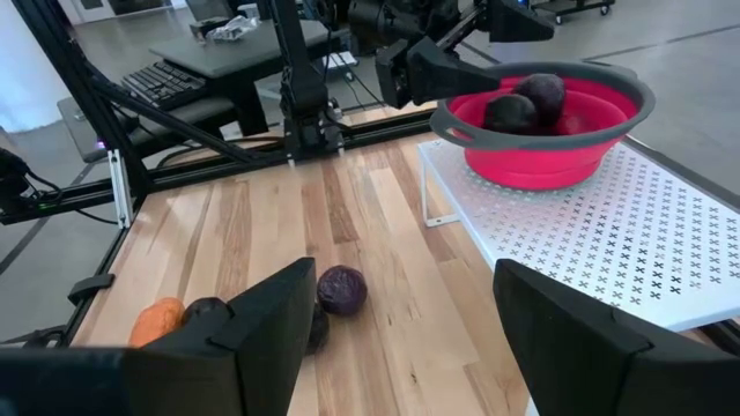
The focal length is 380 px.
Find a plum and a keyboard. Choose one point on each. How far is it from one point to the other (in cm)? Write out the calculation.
Plum: at (540, 87), depth ≈ 38.5 cm
Keyboard: at (168, 87), depth ≈ 102.7 cm
Gap in the image plane ≈ 76.3 cm
Depth gap = 102.7 − 38.5 = 64.2 cm
Total distance = √(gap in the image plane² + depth gap²) = √(76.3² + 64.2²) = 99.7 cm
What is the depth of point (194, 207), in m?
0.72
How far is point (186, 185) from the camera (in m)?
0.79
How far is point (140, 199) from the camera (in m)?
0.77
